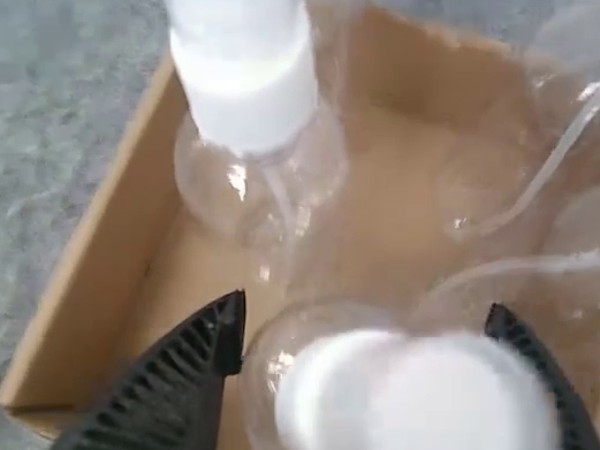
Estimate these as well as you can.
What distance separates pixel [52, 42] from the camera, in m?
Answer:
~0.242 m.
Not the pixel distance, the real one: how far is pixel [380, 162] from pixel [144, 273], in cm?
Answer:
~11.0 cm.
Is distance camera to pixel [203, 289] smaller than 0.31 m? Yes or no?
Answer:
Yes.
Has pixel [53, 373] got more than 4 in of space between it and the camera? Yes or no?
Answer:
Yes.
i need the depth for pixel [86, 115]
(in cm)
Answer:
~23.0 cm.
